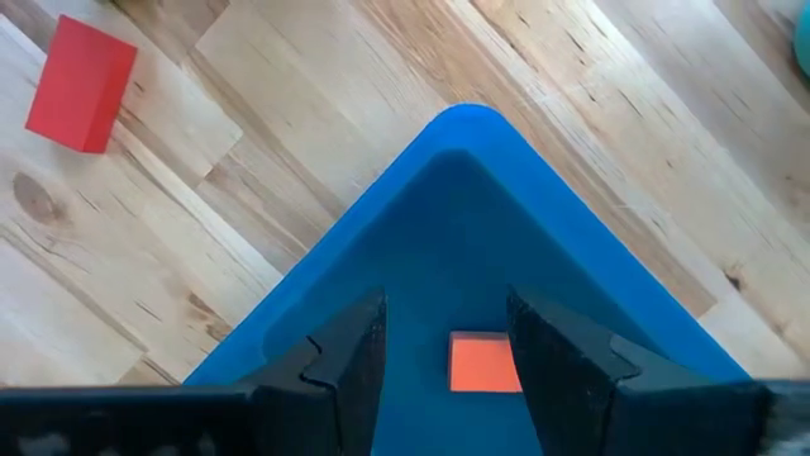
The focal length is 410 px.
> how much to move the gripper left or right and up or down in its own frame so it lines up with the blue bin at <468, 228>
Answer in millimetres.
Shift 20 millimetres right and 26 millimetres down.
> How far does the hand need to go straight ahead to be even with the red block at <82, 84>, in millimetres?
122 millimetres forward.
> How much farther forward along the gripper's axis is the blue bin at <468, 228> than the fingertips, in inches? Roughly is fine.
The blue bin at <468, 228> is 5 inches ahead.
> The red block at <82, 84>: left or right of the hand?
Left!
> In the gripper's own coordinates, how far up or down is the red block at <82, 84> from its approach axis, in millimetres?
The gripper should go 52 millimetres up.
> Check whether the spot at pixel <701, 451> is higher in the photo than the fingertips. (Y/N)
N.
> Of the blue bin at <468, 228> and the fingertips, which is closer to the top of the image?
The blue bin at <468, 228> is nearer the top of the image than the fingertips.
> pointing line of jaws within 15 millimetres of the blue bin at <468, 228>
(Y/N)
N
